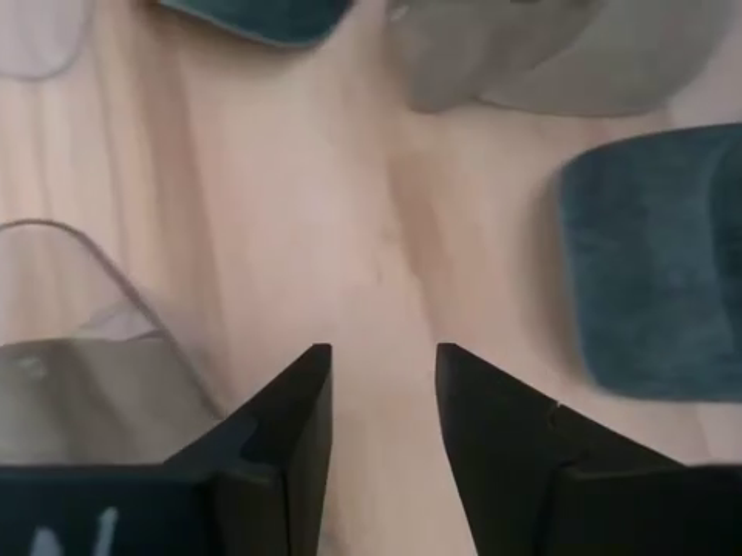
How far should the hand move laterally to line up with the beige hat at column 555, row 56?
Something like 11.6 centimeters right.
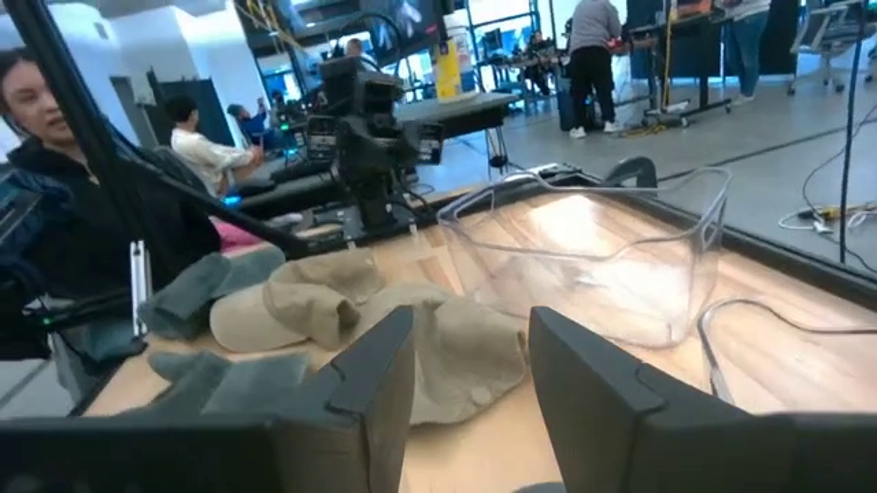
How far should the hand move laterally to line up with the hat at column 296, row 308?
Something like 16.0 centimeters left.
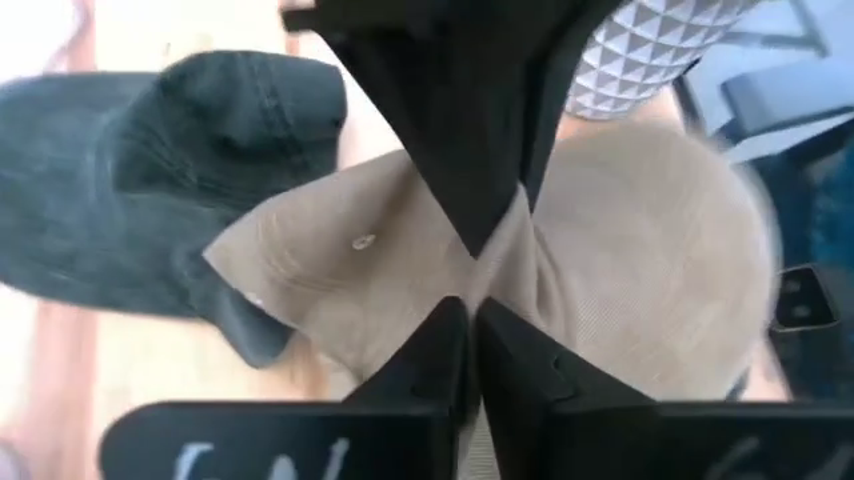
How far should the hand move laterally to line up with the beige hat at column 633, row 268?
Something like 4.9 centimeters right.
